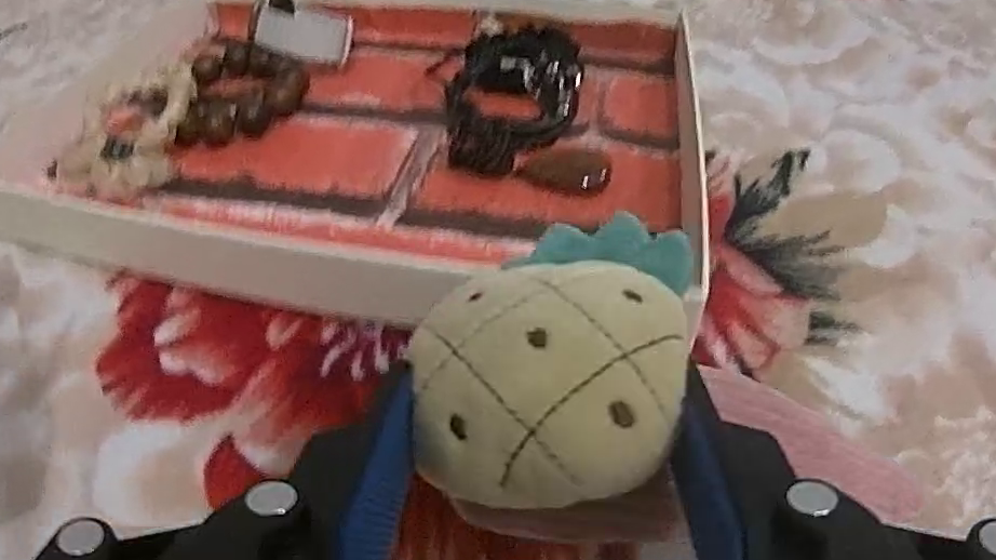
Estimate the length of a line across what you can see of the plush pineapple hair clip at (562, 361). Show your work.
Actual size ≈ 4.9 cm
Edge pixels: (408, 361), (687, 361)
Size in pixels = 687 - 408 = 279 px
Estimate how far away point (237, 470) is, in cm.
17.7
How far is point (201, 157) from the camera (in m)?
0.301
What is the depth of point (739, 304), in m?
0.242
